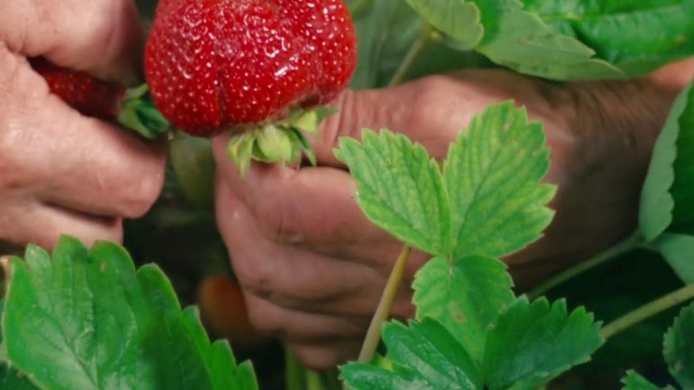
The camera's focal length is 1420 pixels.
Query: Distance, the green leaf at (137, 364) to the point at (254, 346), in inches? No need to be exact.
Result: Close to 8 inches.
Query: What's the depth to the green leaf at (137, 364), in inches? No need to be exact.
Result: 13 inches or so.
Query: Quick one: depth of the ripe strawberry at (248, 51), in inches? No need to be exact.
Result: Its depth is about 15 inches.
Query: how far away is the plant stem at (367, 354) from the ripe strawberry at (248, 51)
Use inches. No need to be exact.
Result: About 3 inches apart.
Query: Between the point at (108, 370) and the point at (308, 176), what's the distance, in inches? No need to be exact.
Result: Looks like 5 inches.
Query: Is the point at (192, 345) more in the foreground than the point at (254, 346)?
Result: Yes
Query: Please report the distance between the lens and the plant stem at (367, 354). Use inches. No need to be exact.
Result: I'd estimate 14 inches.
